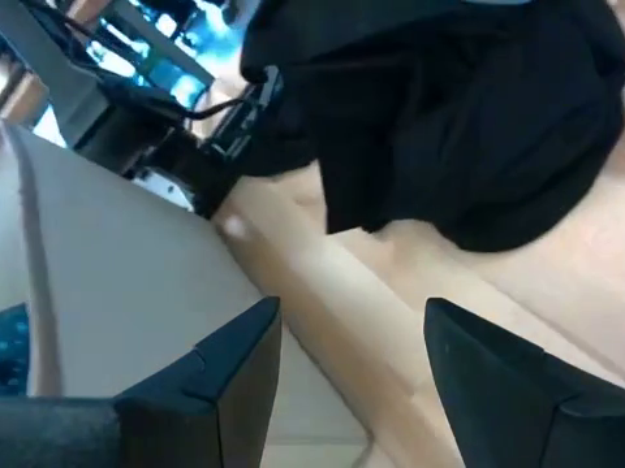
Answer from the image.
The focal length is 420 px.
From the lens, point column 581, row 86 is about 8.3 inches away.
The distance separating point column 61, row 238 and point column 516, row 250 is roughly 9.3 inches.
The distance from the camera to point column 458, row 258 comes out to 10.0 inches.
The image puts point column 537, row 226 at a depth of 9.2 inches.
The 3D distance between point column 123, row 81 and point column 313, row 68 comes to 8.4 inches.
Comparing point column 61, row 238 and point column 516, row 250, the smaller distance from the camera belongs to point column 61, row 238.
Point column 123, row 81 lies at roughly 14.1 inches from the camera.
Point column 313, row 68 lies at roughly 8.9 inches from the camera.
